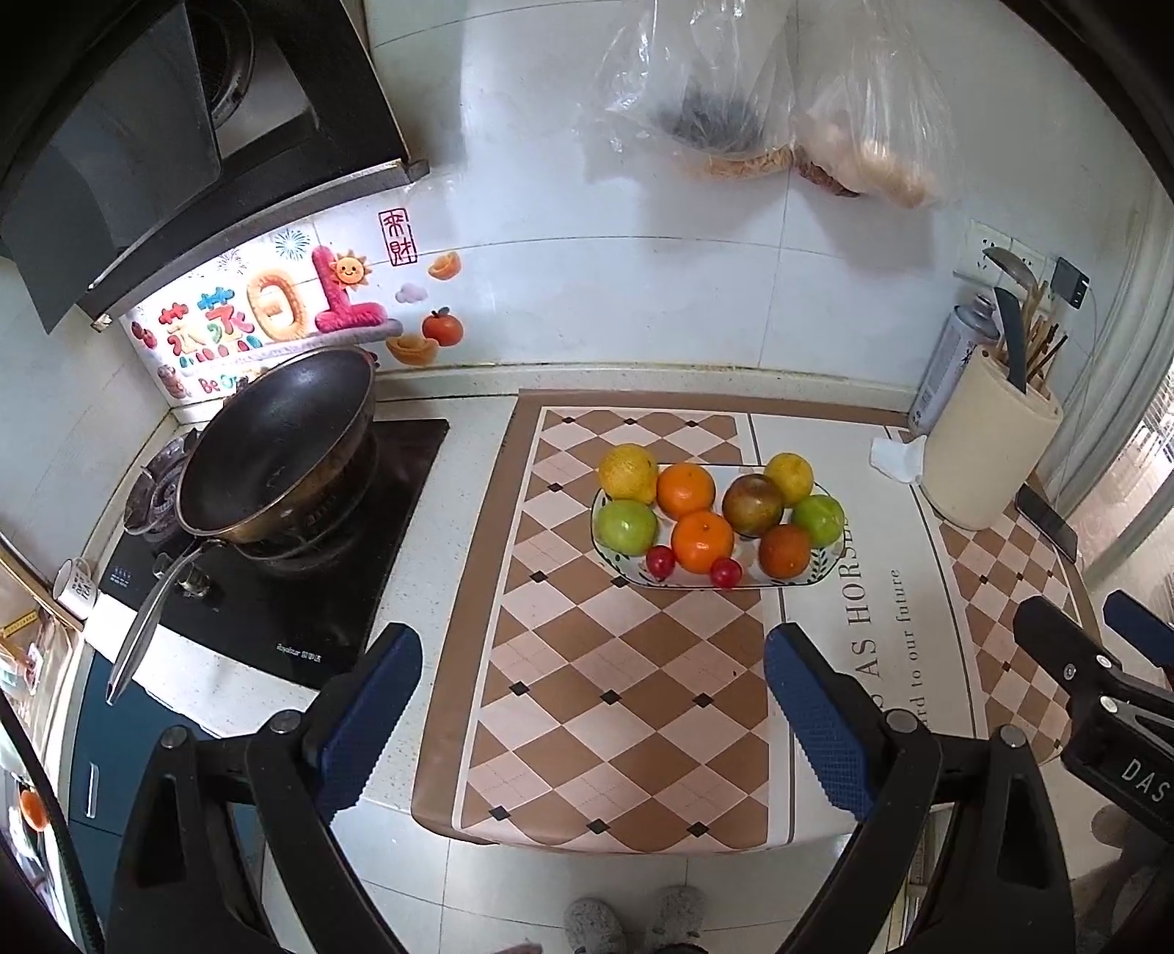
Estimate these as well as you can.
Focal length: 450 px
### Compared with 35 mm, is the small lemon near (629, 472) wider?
yes

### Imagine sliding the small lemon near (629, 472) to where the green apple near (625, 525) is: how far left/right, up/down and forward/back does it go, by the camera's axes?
left 6 mm, down 52 mm, back 15 mm

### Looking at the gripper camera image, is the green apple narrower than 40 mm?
no

